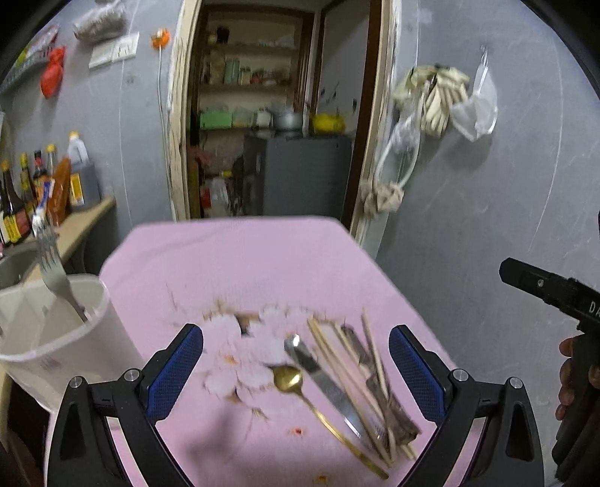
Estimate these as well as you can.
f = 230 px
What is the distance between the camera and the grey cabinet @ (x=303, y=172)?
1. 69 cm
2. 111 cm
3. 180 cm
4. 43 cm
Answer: 2.
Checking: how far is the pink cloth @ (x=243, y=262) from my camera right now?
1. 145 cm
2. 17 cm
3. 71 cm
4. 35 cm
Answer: 4.
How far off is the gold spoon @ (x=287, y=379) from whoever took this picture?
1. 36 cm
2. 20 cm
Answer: 2.
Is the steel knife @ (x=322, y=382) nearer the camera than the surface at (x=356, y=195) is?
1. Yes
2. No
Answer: 1.
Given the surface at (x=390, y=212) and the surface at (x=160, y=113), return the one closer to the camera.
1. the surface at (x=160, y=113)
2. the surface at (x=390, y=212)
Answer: 1.
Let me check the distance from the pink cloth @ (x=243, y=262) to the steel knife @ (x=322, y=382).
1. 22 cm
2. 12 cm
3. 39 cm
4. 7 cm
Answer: 1.
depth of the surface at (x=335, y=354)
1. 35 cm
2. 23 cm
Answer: 2.
